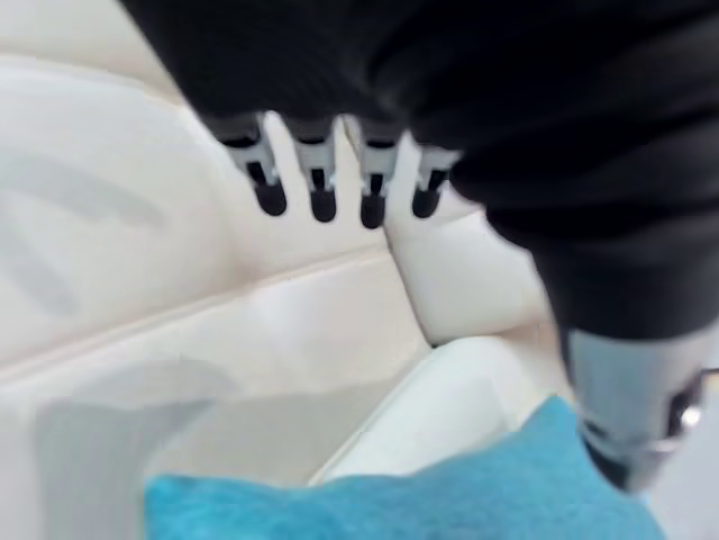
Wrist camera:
Work out which of the spot at (166,516) and the spot at (269,119) is closer to the camera. the spot at (166,516)
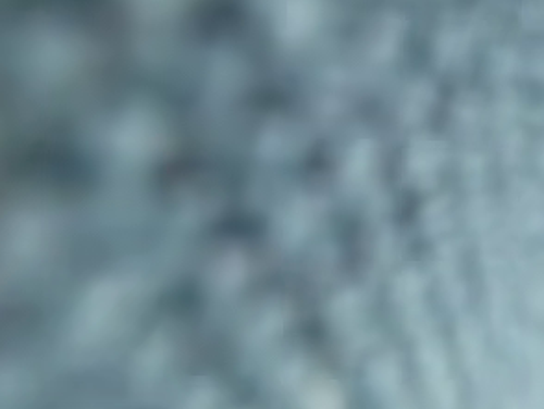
Work out which of the spot at (145,56) and the spot at (483,184) is closer to the camera. the spot at (145,56)
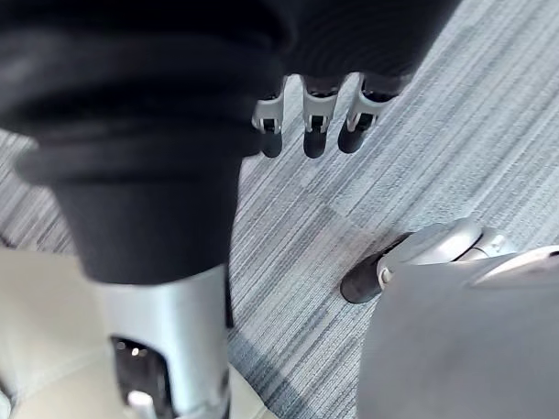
Work out which of the spot at (517,277) and the spot at (495,407) is closer to the camera. the spot at (495,407)
